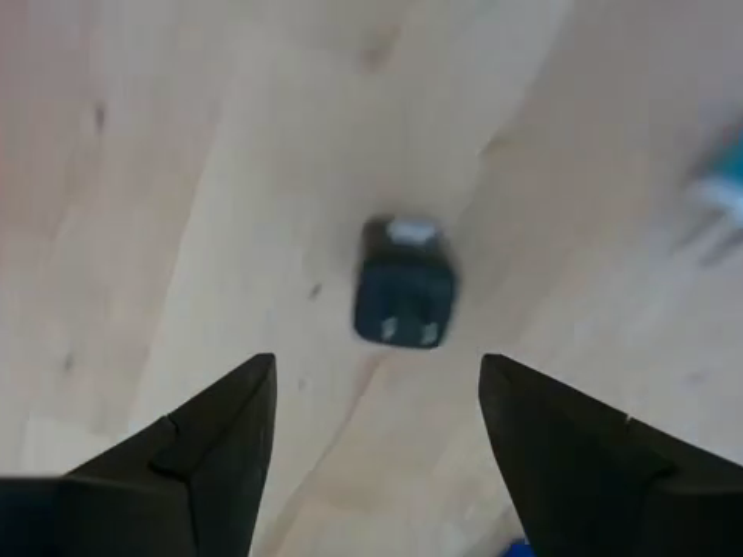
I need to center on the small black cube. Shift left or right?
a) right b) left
a)
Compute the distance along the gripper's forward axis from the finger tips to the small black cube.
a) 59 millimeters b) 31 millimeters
a)
